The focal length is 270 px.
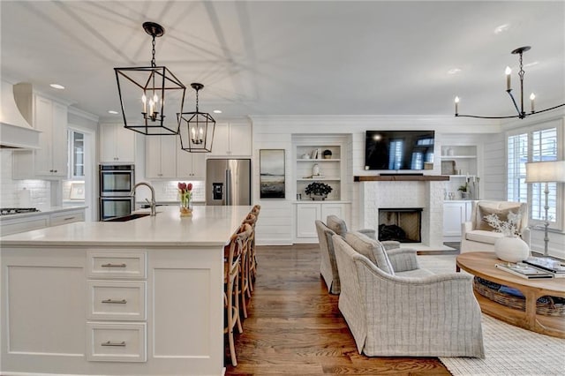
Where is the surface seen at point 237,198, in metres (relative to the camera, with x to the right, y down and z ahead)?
(-0.94, 0.21, 5.59)

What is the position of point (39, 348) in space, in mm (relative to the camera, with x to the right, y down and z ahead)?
(-1636, 1078, 1785)

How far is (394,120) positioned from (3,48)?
593 centimetres

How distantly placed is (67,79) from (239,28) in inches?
109

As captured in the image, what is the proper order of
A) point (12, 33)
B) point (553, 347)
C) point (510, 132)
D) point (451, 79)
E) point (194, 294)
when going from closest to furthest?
point (194, 294)
point (553, 347)
point (12, 33)
point (451, 79)
point (510, 132)

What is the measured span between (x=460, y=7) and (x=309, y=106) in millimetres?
2910

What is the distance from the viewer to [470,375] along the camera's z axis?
1.78 metres

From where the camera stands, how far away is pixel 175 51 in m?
2.78

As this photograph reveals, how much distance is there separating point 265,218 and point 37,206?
3.85m

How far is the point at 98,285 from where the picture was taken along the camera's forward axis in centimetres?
173

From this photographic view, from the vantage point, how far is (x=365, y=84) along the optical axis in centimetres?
375

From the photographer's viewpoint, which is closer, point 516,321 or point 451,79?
point 516,321

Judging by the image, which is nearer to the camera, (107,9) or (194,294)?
(194,294)

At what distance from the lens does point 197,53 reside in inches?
111

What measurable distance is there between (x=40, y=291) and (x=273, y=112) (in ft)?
14.3

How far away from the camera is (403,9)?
211cm

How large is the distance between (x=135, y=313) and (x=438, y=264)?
14.1 feet

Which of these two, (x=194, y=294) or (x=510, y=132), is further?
(x=510, y=132)

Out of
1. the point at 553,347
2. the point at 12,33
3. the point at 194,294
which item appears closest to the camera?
the point at 194,294

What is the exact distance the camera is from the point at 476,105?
4.68m

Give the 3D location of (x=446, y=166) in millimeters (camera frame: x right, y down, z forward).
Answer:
(3835, -507, 6215)

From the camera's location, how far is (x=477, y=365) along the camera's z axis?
1873 mm

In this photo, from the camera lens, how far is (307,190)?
6.19m
